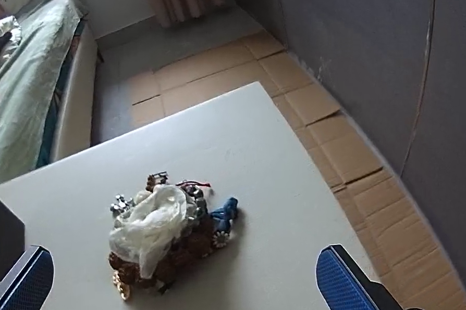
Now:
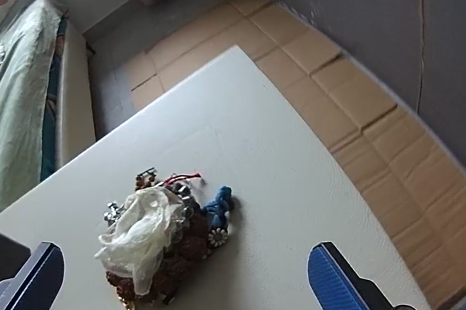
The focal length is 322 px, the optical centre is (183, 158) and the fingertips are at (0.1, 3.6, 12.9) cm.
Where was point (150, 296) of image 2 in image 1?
[150, 282]
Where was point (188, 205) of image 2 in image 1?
[200, 206]
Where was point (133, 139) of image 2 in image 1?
[145, 144]
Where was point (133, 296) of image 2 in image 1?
[133, 280]
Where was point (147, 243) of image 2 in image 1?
[159, 231]
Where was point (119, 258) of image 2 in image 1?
[131, 240]
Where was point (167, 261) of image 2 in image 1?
[171, 253]
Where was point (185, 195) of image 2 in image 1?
[199, 197]
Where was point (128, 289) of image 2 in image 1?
[130, 272]
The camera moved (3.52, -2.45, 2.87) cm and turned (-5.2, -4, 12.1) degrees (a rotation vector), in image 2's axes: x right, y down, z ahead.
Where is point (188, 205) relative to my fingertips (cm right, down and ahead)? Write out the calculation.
Match in image 1: (200, 206)
Lens distortion: small
With the camera's turn undone = (200, 206) rotated by (5.2, 4, -12.1) degrees = (229, 170)
Shift in x = 229 − 188 = 41 px
Pixels from centre = 229 − 183 = 46 px
Depth = (focal length × move right − pixels from centre × move ahead) ÷ shift = (322 × 3.52 − 46 × 2.87) ÷ 41 = (1133.44 − 132.02) ÷ 41 = 1001.42 ÷ 41 = 24.4 cm
Right of the camera = (x − centre x) × depth ÷ focal length = (188 − 183) × 24.4 ÷ 322 = 0.4 cm
Down from the camera = (y − centre y) × depth ÷ focal length = (205 − 158) × 24.4 ÷ 322 = 3.6 cm
From the fingertips = (right, down, depth) − fingertips = (0.4, 3.6, 24.4) − (0.1, 3.6, 12.9) = (0.3, 0.0, 11.5) cm
Between the fingers? no
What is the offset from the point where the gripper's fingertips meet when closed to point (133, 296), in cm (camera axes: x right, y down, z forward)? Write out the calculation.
Match in image 1: (133, 280)
Lens distortion: too large to triangulate
Depth by eye ≈ 22.9 cm
Right of the camera ≈ -3.9 cm
Down from the camera ≈ 10.7 cm
From the fingertips = (right, down, depth) − fingertips = (-3.9, 10.7, 22.9) − (0.1, 3.6, 12.9) = (-4.0, 7.1, 10.0) cm
Between the fingers? no
